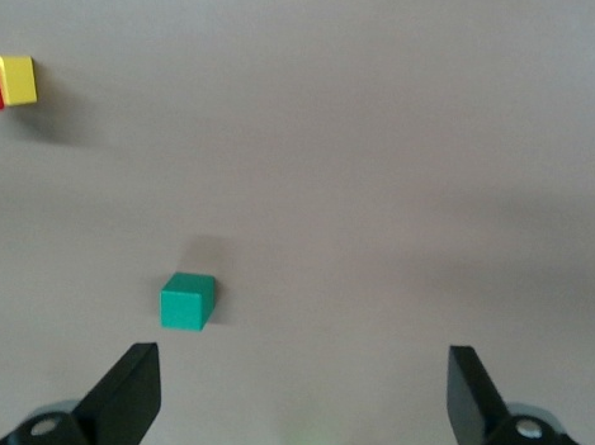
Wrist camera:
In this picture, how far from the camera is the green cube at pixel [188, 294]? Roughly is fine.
0.57 meters
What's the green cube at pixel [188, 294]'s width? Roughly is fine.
0.06 meters
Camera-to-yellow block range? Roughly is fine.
0.52 meters
